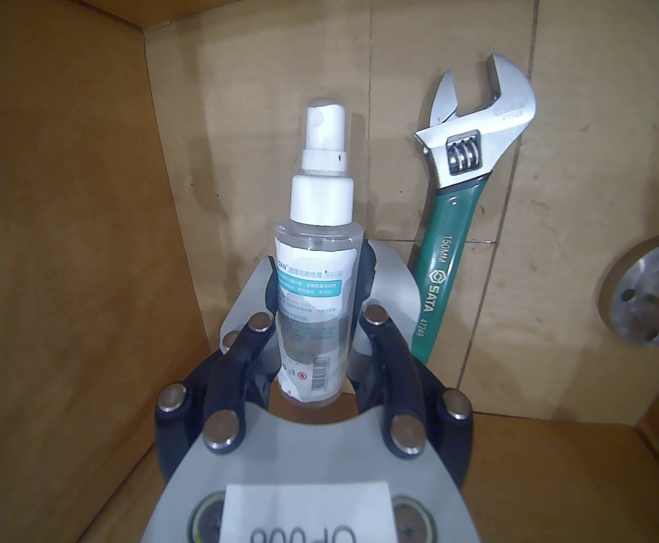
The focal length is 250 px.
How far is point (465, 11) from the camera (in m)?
0.08
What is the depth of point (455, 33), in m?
0.09
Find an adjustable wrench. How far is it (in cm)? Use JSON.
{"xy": [465, 147], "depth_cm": 9.7}
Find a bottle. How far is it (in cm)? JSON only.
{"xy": [319, 243], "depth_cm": 9.6}
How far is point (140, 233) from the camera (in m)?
0.13
